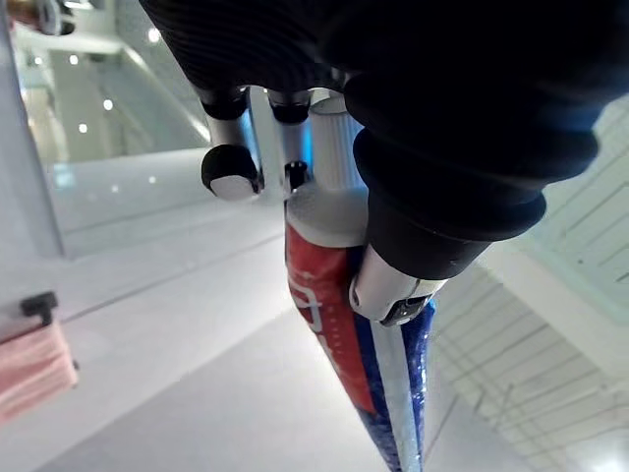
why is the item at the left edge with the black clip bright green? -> it's not green, it's pink.
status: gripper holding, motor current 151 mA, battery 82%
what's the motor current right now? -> 151 mA
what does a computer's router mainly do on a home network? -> passes data between devices and the internet
Nearer to camera: the tube near (329, 334), or the spot at (348, 153)? -> spot at (348, 153)
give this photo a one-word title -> grip
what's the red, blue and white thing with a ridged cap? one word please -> tube
